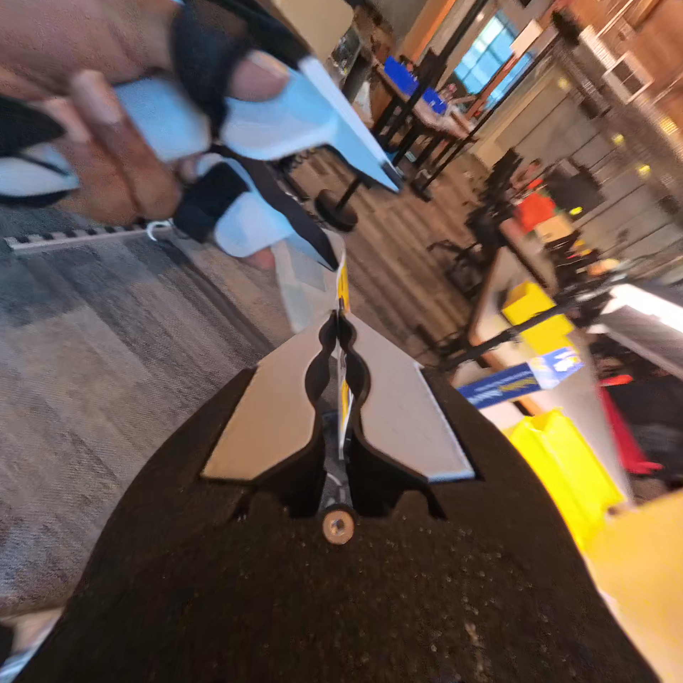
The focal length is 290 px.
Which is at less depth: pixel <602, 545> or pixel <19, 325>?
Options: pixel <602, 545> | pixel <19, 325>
pixel <602, 545>
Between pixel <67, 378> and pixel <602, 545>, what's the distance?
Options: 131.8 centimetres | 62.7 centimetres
131.8 centimetres
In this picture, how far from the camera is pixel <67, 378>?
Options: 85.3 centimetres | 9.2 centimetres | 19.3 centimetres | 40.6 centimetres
85.3 centimetres
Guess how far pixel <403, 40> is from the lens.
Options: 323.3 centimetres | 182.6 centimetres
323.3 centimetres
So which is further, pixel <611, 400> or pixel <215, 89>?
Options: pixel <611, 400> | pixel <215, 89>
pixel <611, 400>
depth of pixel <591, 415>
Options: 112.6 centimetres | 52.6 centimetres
112.6 centimetres
